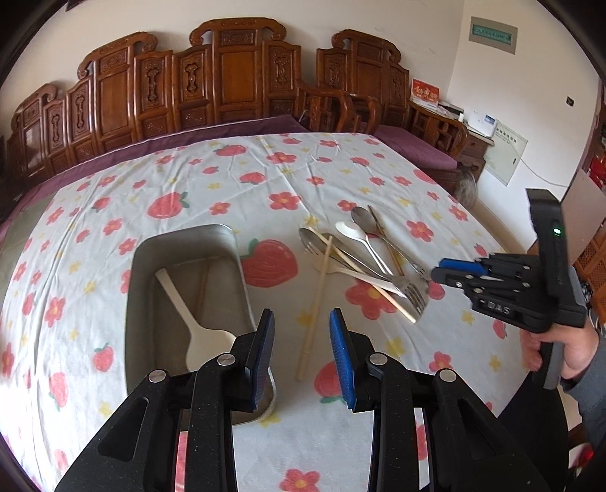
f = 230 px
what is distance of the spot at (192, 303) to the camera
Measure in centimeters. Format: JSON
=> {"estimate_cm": 23.8}
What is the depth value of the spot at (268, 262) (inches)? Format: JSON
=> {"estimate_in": 11.5}
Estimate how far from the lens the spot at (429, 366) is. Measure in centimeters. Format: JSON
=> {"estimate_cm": 21.3}
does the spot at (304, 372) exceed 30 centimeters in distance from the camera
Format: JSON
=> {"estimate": false}
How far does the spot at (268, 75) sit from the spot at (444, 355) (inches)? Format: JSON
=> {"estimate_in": 53.5}
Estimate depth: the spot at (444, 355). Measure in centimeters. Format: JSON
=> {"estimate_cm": 22.1}
